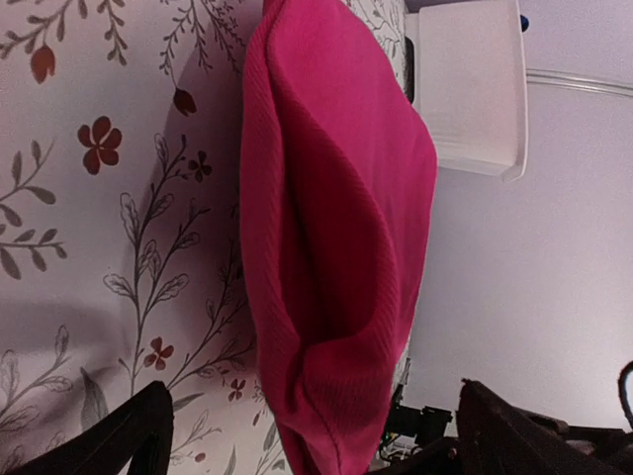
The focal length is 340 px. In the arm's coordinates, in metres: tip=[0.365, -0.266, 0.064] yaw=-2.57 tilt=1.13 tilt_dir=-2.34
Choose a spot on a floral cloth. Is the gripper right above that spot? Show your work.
Floral cloth: at (124, 297)
Where the gripper would land: (314, 403)
Gap right in the image ≈ -0.016 m
Gap up in the image ≈ 0.028 m
Image right, in the arm's axes = (cos(yaw), sin(yaw)) = (cos(-2.57), sin(-2.57)) = (-0.841, -0.541)
Image up, in the arm's axes = (-sin(yaw), cos(yaw)) = (0.541, -0.841)
Move = gap right × image right + gap up × image up = -0.016 × (-0.841, -0.541) + 0.028 × (0.541, -0.841) = (0.029, -0.015) m
Target = tip + move = (0.365, -0.266) + (0.029, -0.015) = (0.394, -0.281) m
Length of the move = √(0.029² + (-0.015)²) = 0.033 m
Lined up (within 0.02 m)? 0.033 ≥ 0.02, so no
